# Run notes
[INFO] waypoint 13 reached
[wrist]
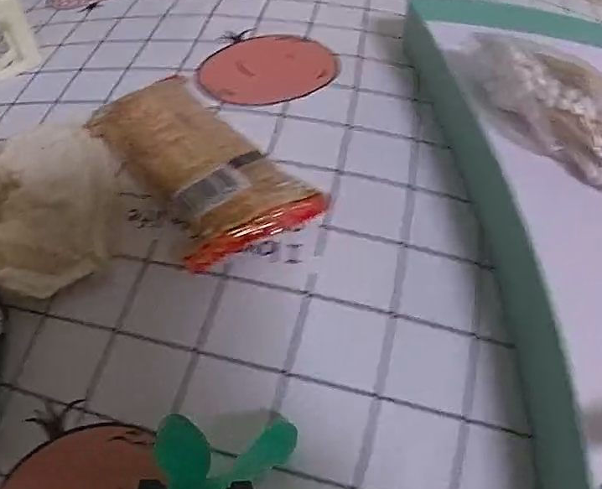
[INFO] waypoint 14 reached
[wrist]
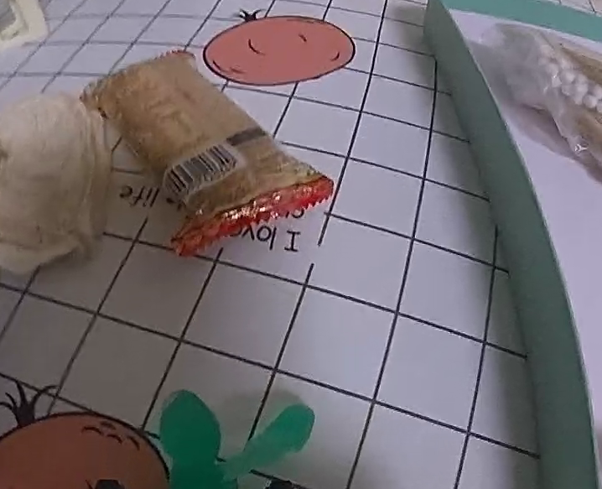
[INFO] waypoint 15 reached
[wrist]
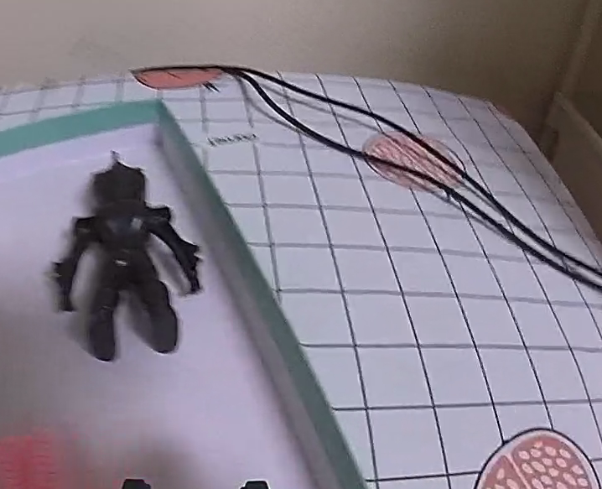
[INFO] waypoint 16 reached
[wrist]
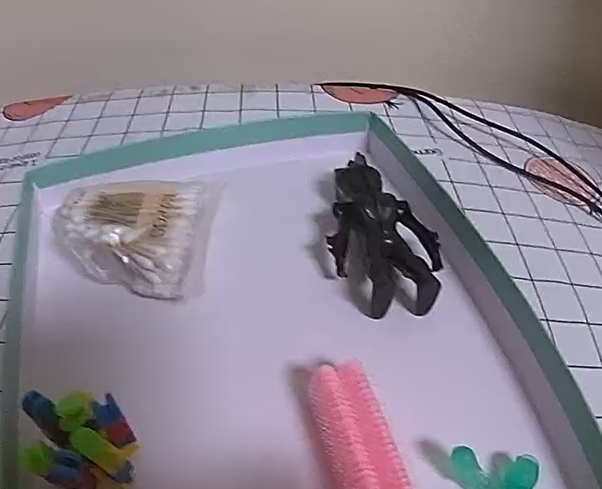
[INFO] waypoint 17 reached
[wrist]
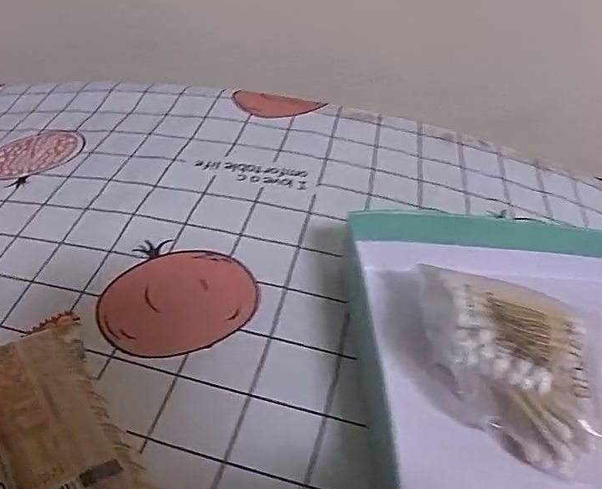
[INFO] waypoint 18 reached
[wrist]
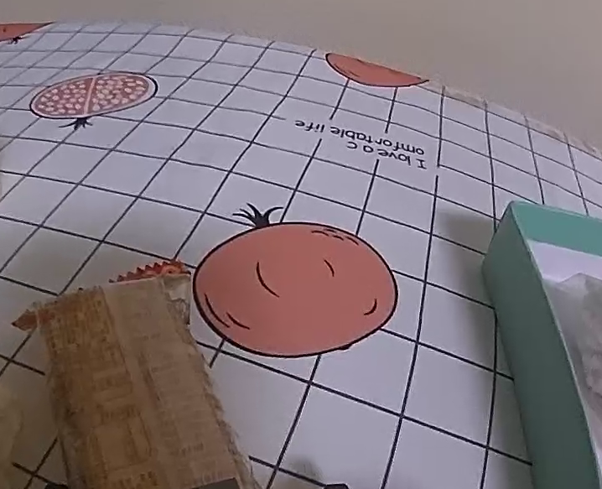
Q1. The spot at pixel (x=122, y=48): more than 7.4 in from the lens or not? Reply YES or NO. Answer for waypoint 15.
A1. YES

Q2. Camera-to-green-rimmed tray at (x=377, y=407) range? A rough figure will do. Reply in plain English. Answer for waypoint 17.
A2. About 6 in.

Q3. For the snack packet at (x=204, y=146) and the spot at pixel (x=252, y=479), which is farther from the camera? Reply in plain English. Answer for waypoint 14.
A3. The snack packet at (x=204, y=146) is the farther one.

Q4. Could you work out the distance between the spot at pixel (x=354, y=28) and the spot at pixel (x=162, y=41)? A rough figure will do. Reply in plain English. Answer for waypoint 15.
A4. About 6 in.

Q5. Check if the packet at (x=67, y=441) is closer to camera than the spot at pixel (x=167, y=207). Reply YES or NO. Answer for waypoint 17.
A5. YES

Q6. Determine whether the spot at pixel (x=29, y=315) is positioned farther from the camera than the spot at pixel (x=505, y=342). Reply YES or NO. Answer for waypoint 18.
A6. NO

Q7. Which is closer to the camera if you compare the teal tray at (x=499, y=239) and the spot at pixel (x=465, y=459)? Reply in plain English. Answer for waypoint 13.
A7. The spot at pixel (x=465, y=459), it seems.

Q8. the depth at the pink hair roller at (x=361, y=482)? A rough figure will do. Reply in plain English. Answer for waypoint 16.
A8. 6 in or so.

